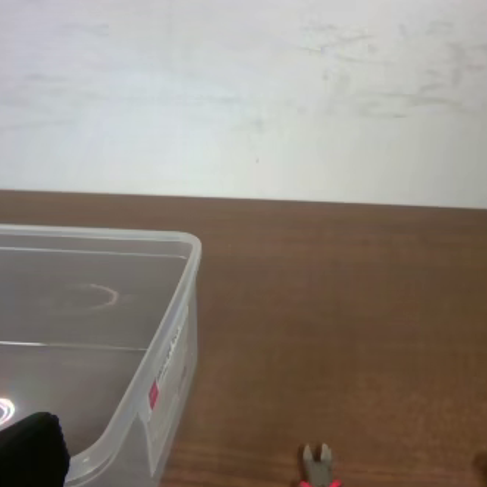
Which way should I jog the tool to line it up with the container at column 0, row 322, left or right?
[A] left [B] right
[A]
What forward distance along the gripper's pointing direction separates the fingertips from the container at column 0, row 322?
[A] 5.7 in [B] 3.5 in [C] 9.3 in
[C]
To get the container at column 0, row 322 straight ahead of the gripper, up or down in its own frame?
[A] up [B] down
[B]
